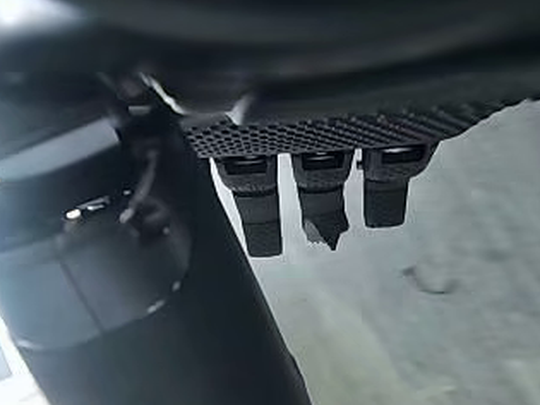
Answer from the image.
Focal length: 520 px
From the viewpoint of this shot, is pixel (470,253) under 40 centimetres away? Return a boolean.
False
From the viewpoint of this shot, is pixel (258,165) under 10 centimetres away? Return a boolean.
False
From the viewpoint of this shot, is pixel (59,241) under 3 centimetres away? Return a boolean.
False
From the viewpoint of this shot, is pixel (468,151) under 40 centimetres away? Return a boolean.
False
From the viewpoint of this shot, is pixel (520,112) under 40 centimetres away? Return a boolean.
False
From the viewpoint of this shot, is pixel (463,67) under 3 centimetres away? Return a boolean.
False
